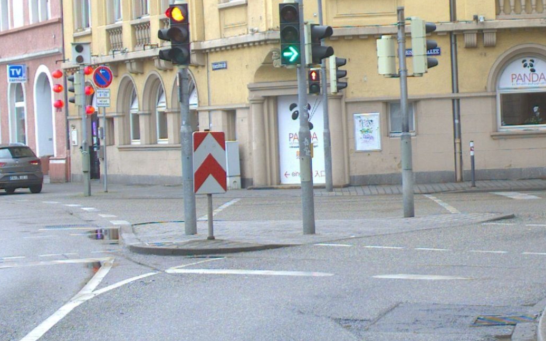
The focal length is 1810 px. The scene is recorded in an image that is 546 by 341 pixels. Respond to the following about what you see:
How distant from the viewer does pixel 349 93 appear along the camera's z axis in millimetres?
42856

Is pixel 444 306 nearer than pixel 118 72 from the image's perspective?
Yes

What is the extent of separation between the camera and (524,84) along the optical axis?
4311cm

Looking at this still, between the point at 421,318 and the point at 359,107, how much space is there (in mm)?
29017

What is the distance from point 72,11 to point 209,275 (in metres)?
41.4

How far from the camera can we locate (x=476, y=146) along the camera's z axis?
42.9 m

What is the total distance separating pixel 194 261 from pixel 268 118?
24432 millimetres

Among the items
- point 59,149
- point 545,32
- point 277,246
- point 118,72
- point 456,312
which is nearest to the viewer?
point 456,312

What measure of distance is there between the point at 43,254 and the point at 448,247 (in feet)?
16.0

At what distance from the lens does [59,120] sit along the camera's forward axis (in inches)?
2398

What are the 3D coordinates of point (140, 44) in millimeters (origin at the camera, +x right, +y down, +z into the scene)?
(-3802, -3600, 51849)

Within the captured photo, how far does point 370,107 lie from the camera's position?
42915 mm

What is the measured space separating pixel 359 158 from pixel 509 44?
447 centimetres

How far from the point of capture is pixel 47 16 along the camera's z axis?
61102 mm

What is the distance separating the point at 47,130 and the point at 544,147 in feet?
77.7

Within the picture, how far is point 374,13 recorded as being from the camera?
4277 centimetres

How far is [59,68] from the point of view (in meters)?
60.3

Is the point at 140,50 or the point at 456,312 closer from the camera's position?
the point at 456,312

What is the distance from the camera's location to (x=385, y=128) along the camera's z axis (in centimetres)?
4288

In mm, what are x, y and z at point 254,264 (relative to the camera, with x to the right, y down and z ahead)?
(-195, 1004, 19358)

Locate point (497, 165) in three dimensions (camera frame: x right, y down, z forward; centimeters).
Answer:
(534, -12, 4285)

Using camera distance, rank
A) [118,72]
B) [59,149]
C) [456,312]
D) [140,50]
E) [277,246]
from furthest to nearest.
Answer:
[59,149]
[140,50]
[118,72]
[277,246]
[456,312]

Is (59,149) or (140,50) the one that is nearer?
(140,50)
